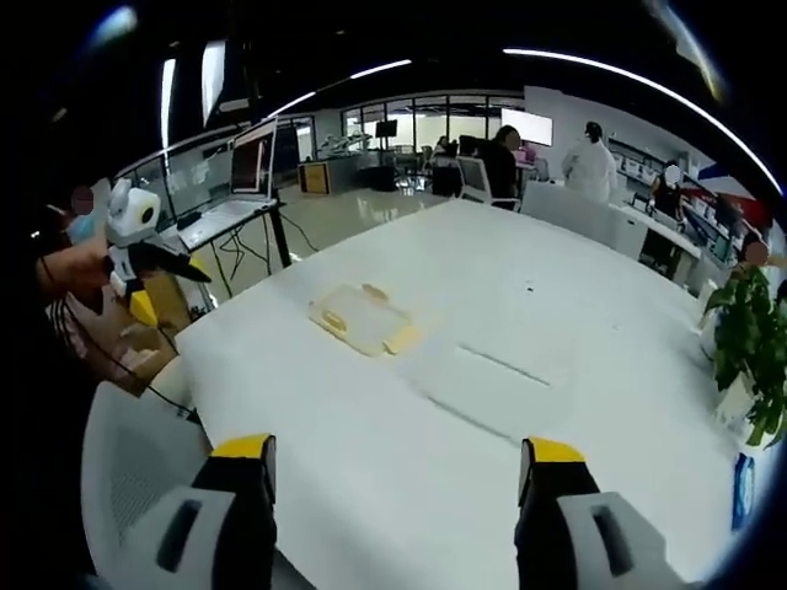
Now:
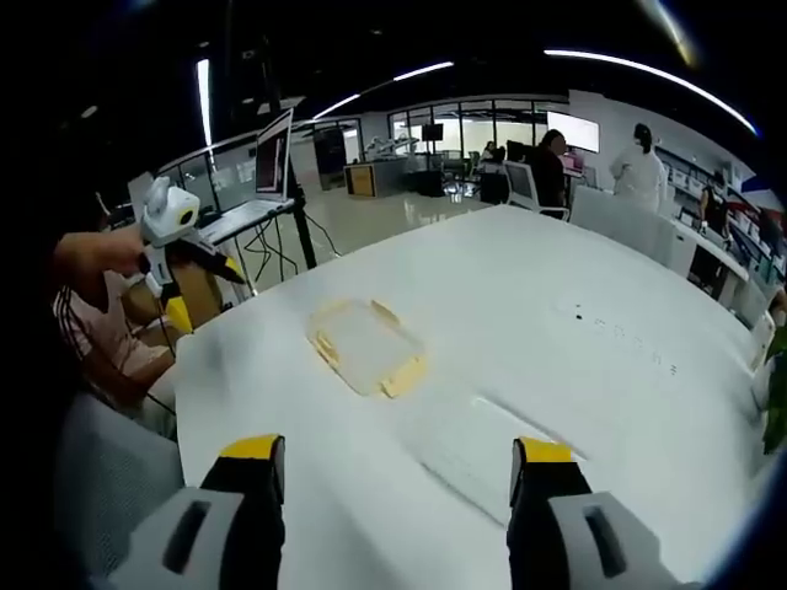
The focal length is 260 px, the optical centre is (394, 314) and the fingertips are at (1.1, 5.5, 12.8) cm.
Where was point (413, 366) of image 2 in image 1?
[408, 330]
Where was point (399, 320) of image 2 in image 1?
[388, 298]
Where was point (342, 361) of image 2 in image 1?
[349, 332]
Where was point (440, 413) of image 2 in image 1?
[436, 362]
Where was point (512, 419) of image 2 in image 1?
[492, 364]
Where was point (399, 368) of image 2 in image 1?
[397, 332]
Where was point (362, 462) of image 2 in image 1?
[381, 405]
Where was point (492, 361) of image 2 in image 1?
[469, 324]
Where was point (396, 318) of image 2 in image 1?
[386, 297]
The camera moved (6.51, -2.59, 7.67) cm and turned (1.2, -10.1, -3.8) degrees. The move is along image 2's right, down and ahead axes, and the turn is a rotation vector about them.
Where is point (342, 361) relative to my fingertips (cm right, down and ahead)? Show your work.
Match in image 1: (349, 332)
Lens distortion: small
With the camera's turn undone = (349, 332) rotated by (-1.2, 10.1, 3.8) degrees = (394, 336)
Shift in x = 394 - 342 = 52 px
Pixels from centre = 394 - 394 = 0 px
Depth = (focal length × move right - pixels from centre × move ahead) / shift = (260 × 6.51 - 0 × 7.67) / 52 = (1692.6 - 0) / 52 = 1692.6 / 52 = 32.5 cm
Right of the camera ≈ -6.7 cm
Down from the camera ≈ 6.1 cm
From the fingertips = (right, down, depth) - fingertips = (-6.7, 6.1, 32.5) - (1.1, 5.5, 12.8) = (-7.8, 0.6, 19.7) cm
Between the fingers? no
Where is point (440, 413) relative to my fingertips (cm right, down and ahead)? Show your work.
Match in image 1: (436, 362)
Lens distortion: small
With the camera's turn undone = (436, 362) rotated by (-1.2, 10.1, 3.8) degrees = (481, 374)
Shift in x = 481 - 440 = 41 px
Pixels from centre = 481 - 394 = 87 px
Depth = (focal length × move right - pixels from centre × move ahead) / shift = (260 × 6.51 - 87 × 7.67) / 41 = (1692.6 - 667.29) / 41 = 1025.31 / 41 = 25.0 cm
Right of the camera ≈ 4.7 cm
Down from the camera ≈ 10.1 cm
From the fingertips = (right, down, depth) - fingertips = (4.7, 10.1, 25.0) - (1.1, 5.5, 12.8) = (3.6, 4.6, 12.2) cm
Between the fingers? no
